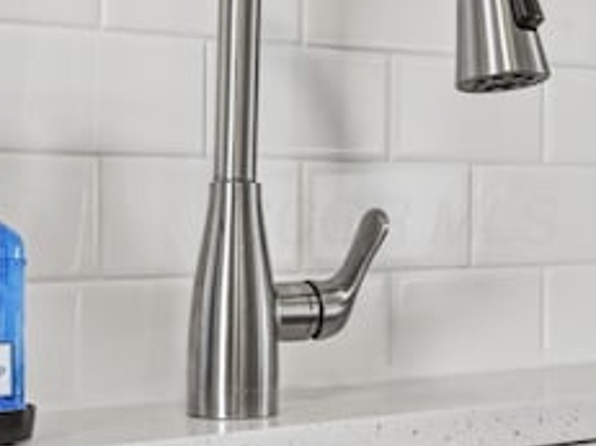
> distance from camera to the faucet handle lever? Use a full sentence.
The z-distance from the camera to the faucet handle lever is 138 centimeters.
